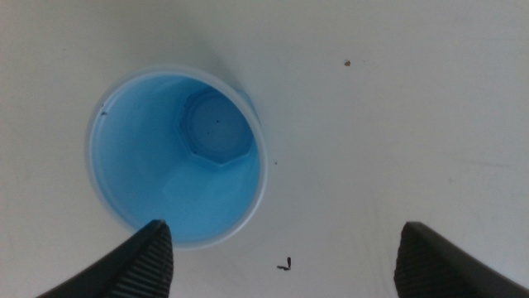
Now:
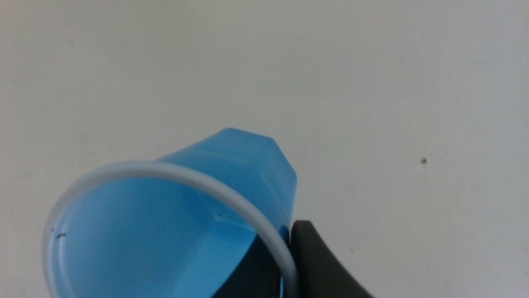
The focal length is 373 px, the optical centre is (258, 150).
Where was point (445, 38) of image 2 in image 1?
out of view
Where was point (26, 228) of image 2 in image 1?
out of view
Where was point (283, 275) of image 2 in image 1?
on the gripper
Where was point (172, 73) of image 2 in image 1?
out of view
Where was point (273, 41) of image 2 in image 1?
out of view
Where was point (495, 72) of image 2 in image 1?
out of view
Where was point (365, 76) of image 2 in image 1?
out of view
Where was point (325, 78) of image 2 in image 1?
out of view
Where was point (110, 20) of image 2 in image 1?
out of view
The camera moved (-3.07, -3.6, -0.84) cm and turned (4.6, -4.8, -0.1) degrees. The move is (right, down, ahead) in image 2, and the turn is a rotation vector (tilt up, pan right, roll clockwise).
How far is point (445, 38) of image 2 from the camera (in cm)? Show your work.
Match in image 1: out of view, so can't triangulate
Depth ≈ 19.7 cm
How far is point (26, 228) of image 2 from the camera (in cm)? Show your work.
Match in image 1: out of view, so can't triangulate
Depth ≈ 25.9 cm
